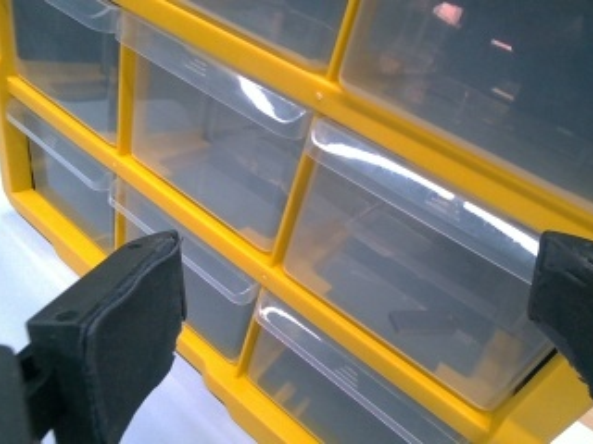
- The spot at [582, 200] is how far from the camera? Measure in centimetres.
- 11.2 cm.
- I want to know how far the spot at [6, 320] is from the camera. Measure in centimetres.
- 27.5 cm.
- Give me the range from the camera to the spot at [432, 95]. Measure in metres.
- 0.129 m.
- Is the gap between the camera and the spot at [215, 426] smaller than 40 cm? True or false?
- True.
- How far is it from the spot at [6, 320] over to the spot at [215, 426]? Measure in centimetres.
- 15.5 cm.
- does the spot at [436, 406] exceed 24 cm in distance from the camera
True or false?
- False.
